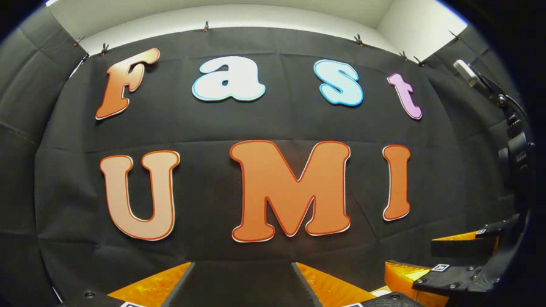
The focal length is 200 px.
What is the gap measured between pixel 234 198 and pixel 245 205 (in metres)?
0.039

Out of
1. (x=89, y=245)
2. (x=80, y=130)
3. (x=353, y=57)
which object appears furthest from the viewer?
(x=353, y=57)

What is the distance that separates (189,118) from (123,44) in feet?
2.326

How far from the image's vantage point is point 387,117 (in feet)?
2.267

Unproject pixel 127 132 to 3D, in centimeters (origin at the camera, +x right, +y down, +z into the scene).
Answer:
(-48.3, -9.7, 52.4)

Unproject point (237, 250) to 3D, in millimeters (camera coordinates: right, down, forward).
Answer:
(-95, 316, 490)

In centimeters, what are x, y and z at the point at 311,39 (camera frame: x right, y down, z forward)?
(20.1, -60.6, 75.8)

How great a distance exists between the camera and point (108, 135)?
1.674 feet

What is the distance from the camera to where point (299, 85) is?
666 mm

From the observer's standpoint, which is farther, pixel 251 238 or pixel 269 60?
pixel 269 60

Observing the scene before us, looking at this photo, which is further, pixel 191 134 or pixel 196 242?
pixel 191 134

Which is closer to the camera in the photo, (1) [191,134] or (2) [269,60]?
(1) [191,134]

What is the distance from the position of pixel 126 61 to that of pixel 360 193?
3.592 ft

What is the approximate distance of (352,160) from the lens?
61.4 centimetres

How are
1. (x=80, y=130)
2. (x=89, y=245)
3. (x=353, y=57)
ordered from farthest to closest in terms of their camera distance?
(x=353, y=57)
(x=80, y=130)
(x=89, y=245)

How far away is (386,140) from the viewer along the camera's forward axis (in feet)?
2.164

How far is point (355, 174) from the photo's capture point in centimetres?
60.4

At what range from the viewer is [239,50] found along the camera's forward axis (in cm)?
67.7

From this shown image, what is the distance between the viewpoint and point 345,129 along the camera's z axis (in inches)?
25.10

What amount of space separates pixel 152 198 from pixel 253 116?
1.395 ft

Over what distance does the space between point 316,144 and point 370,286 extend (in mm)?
651

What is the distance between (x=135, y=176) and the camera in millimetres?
495

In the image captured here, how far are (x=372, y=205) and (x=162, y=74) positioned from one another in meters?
0.927
